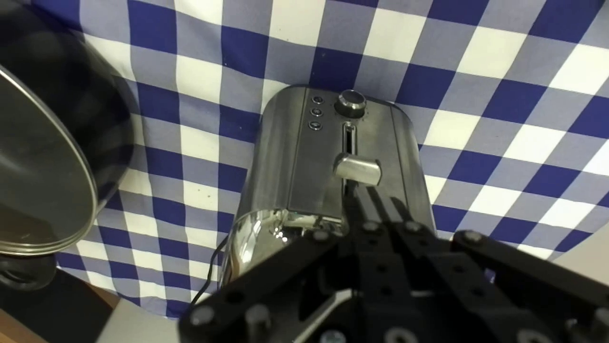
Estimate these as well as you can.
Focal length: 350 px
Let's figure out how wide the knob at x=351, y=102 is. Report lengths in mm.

26 mm

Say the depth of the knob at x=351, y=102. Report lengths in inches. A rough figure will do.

11 in

